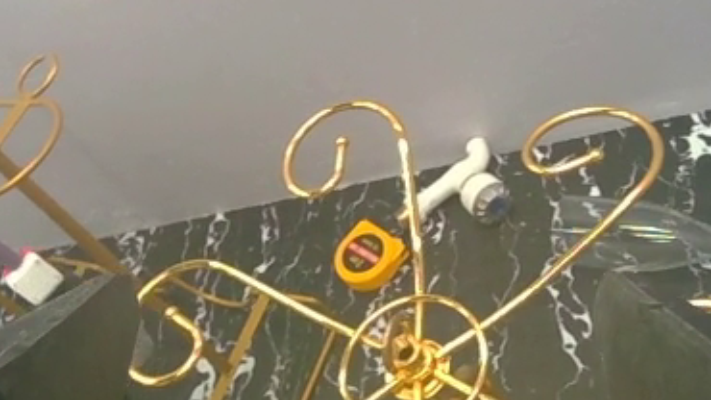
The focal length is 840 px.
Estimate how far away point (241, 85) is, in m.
0.73
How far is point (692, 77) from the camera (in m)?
0.69
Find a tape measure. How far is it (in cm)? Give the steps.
Pixel: (369, 254)
Endpoints: (346, 284), (389, 232)
Size in the image = √((389 - 346)² + (284 - 232)²) = 67 px
Physical size ≈ 5.9 cm
Distance from the camera = focal length × physical size / size in the image = 840 × 5.9 / 67 = 74.0 cm
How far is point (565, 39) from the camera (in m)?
0.66
